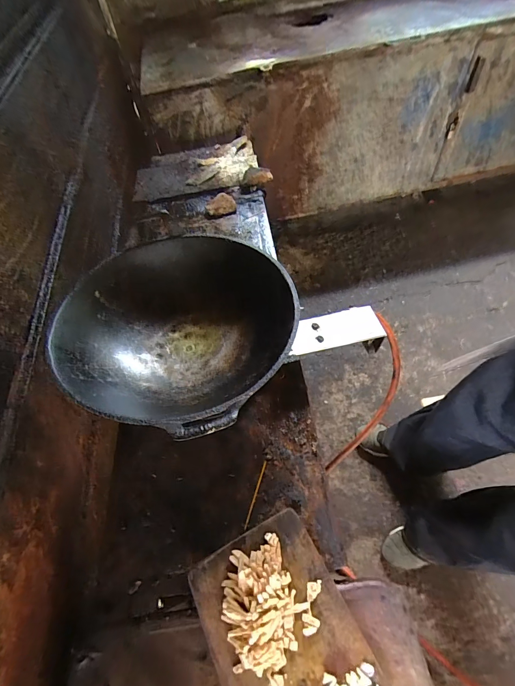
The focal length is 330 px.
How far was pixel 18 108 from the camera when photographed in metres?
0.677

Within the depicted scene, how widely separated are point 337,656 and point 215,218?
3.325ft

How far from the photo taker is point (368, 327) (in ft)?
2.214

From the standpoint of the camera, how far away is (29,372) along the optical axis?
58.7 centimetres

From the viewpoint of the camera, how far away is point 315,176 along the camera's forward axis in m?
1.538

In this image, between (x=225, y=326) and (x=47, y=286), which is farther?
(x=47, y=286)

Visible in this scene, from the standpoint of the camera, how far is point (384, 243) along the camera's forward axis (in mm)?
1679

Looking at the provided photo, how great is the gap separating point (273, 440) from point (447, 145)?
168.8cm

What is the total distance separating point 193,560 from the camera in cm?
51.2

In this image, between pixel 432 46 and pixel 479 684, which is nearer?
pixel 479 684

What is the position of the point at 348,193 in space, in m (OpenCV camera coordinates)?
(0.470, -0.777, 1.683)

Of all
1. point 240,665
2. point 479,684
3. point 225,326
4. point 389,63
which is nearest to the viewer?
point 240,665

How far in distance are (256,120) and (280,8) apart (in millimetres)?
762

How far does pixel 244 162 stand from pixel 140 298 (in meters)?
0.776

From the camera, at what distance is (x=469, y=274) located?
1530 mm

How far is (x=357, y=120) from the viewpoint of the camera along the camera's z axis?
140.4cm

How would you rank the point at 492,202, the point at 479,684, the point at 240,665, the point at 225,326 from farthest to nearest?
the point at 492,202 → the point at 479,684 → the point at 225,326 → the point at 240,665

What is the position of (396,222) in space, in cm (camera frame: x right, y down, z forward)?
(74.2, -64.5, 173.4)

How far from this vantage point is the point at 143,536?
550mm

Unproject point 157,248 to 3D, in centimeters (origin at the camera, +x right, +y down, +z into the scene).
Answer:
(-19.2, -18.3, 62.7)

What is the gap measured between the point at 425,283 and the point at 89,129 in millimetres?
1467

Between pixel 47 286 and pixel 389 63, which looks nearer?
pixel 47 286

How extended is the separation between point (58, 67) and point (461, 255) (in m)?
1.750
